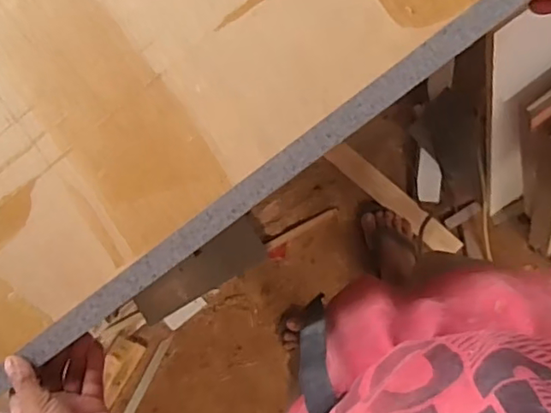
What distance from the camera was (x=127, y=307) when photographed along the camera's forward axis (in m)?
1.258

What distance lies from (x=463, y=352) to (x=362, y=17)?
0.815 ft

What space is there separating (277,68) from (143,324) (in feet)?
3.184

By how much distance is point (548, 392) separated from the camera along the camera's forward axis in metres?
0.301

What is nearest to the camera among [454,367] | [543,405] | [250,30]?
[543,405]

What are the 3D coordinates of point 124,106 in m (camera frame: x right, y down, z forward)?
(-0.123, -0.081, 0.450)

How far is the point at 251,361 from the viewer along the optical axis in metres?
1.294

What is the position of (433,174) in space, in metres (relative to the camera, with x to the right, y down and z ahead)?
(0.325, -0.068, 1.187)

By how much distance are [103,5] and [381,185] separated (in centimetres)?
86.1

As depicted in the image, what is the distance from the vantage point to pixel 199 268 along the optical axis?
49.22 inches

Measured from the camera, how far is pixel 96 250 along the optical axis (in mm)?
469

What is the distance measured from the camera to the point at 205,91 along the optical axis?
44.6 centimetres

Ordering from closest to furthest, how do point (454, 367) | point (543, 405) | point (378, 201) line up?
point (543, 405), point (454, 367), point (378, 201)

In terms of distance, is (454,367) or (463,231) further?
(463,231)

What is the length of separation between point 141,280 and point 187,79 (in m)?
0.170

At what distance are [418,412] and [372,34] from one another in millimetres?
267

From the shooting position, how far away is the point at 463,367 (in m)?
0.338

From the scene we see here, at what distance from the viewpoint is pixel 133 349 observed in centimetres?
128.7

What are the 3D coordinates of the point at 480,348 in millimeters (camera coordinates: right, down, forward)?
(123, 86, 352)

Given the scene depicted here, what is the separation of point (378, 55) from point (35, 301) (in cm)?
34.9

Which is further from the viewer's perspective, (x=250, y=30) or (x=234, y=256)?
(x=234, y=256)

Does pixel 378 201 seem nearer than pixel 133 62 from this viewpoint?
No

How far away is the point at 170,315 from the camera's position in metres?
1.284
